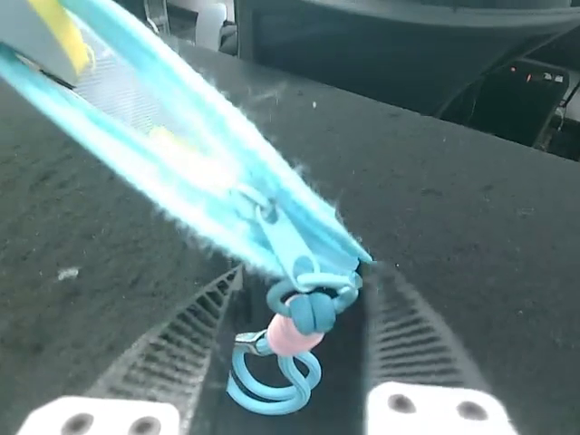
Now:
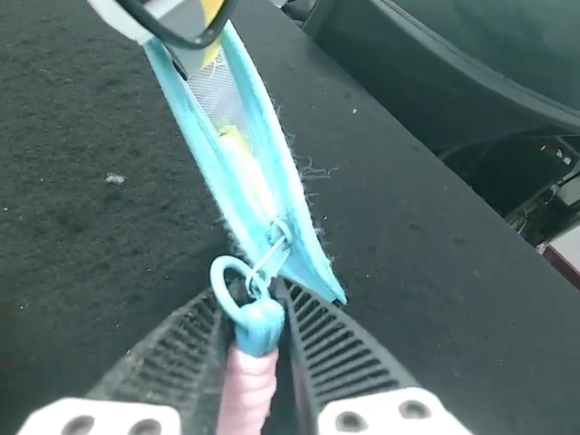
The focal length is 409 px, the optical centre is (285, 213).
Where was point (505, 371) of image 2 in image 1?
out of view
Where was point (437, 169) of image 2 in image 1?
[428, 126]
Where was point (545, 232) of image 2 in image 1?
[573, 156]
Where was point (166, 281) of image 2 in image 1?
hidden
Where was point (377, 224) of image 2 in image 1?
[385, 205]
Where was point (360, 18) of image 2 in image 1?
[284, 19]
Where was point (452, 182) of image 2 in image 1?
[450, 131]
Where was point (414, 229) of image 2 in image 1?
[430, 195]
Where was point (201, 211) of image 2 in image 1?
[179, 269]
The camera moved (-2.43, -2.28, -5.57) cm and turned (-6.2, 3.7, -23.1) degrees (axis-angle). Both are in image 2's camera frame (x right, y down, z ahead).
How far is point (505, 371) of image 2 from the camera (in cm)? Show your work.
Match in image 1: out of view, so can't triangulate
Depth ≈ 34.5 cm
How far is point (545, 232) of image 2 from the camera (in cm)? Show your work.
Match in image 1: (573, 156)
Lens distortion: small
Corrected for the turn = (573, 156) rotated by (6.2, -3.7, 23.1) degrees = (545, 224)
Parallax in y = 224 − 232 = -8 px, too small to triangulate
Depth ≈ 143.7 cm
